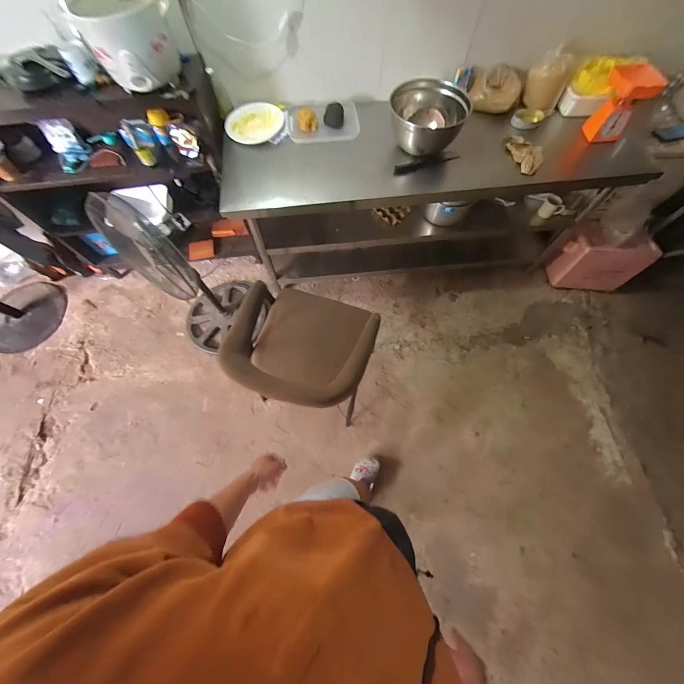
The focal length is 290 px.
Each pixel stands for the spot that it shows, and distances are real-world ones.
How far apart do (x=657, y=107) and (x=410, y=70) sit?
3.849ft

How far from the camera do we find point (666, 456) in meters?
1.600

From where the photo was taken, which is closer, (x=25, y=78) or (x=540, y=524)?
(x=25, y=78)

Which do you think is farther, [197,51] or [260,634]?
[197,51]

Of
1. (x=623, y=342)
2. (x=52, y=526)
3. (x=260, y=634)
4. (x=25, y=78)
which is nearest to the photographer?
(x=260, y=634)

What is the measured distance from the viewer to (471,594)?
1302 mm

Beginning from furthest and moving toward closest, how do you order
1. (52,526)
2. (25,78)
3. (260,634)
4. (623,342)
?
(623,342), (52,526), (25,78), (260,634)

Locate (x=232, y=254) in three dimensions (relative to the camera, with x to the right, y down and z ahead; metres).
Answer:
(-0.727, -0.583, 1.916)

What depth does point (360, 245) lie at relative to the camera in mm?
1801

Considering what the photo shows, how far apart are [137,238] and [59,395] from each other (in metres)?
1.142

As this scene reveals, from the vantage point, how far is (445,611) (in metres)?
1.288

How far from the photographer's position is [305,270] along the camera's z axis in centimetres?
184.0

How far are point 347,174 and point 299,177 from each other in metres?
0.220

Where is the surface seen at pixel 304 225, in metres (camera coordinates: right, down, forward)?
(-0.243, -0.763, 1.881)

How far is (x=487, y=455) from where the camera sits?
1.527 metres

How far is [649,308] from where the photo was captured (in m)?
1.713

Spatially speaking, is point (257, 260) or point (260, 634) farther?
point (257, 260)

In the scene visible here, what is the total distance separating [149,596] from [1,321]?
2697mm

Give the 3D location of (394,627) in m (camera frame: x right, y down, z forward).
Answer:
(0.056, 0.308, 0.311)

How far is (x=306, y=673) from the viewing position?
7.81 inches

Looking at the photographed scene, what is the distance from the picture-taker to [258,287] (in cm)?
114.0

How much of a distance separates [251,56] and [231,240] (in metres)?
0.918

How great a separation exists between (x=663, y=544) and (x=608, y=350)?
102.3 cm
